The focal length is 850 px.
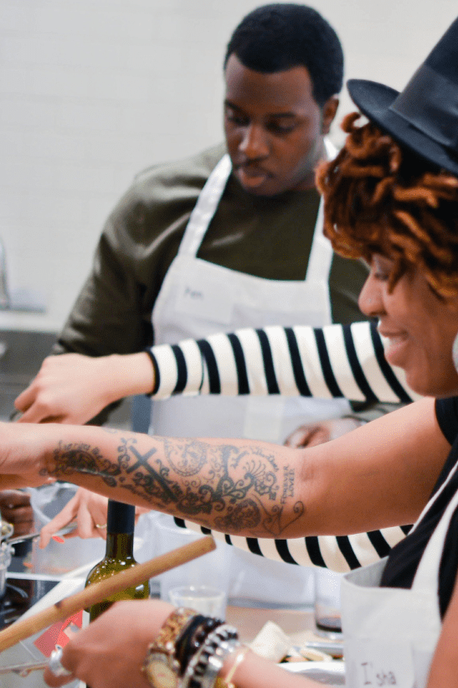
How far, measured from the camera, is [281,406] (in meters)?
2.14

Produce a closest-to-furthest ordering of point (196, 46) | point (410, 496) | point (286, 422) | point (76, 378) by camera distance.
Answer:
1. point (410, 496)
2. point (76, 378)
3. point (286, 422)
4. point (196, 46)

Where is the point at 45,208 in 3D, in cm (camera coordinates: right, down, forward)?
(-72, -53, 332)

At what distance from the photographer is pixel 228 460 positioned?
1.17 m

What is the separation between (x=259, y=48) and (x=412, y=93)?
1.19 m

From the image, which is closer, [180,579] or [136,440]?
[136,440]

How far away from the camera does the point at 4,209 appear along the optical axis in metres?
3.33

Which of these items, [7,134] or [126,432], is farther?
[7,134]

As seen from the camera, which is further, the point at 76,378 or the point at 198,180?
the point at 198,180

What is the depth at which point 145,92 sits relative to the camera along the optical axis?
3.27m

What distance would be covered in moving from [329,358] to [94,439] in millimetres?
628

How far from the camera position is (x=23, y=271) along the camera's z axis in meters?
3.33

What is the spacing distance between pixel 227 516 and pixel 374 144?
573mm

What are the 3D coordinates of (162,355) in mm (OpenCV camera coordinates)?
(-123, 22, 1572)

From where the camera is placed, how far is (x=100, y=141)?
3.30 meters

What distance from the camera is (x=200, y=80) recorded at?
10.7 feet

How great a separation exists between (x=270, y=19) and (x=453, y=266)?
1.37 meters

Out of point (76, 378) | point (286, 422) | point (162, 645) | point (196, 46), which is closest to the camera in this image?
point (162, 645)

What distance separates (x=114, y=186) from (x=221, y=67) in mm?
613

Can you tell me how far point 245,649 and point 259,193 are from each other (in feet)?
5.01

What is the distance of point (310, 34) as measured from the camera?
1.93 metres

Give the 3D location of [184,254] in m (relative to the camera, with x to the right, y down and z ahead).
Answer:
(-0.12, -0.23, 2.20)

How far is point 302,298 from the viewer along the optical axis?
217cm
